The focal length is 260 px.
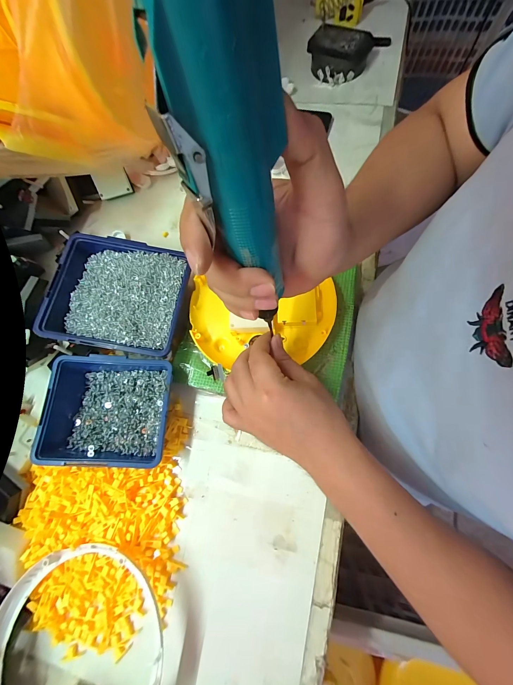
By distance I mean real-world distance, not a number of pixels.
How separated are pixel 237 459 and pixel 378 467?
16.4cm

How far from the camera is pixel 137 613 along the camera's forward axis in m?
0.284

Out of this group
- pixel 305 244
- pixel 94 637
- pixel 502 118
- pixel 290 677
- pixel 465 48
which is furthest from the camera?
pixel 465 48

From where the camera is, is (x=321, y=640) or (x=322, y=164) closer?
(x=322, y=164)

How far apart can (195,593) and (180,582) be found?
0.020 metres

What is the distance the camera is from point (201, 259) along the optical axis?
0.440ft

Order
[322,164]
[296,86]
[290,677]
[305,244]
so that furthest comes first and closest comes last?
[296,86] → [290,677] → [305,244] → [322,164]

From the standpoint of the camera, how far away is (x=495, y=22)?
974mm

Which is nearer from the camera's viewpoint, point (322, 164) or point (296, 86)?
point (322, 164)

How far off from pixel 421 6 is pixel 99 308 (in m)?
1.557

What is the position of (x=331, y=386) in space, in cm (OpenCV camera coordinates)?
(9.1, 5.4, 31.5)

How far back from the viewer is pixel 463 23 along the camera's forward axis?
3.191 feet

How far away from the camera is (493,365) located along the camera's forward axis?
17.0 cm

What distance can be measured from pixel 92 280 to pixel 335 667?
694 millimetres

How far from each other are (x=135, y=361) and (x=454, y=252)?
0.336 meters

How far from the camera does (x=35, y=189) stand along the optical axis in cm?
39.5

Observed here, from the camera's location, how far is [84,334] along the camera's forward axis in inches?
12.73

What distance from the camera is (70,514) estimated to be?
0.295 metres

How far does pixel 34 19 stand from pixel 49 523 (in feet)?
1.676

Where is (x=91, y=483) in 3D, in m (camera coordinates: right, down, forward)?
(-0.191, 0.163, 0.299)

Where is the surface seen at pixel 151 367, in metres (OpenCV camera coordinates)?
(-0.130, 0.030, 0.320)

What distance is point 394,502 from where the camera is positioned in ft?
0.677

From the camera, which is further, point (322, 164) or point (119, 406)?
point (119, 406)
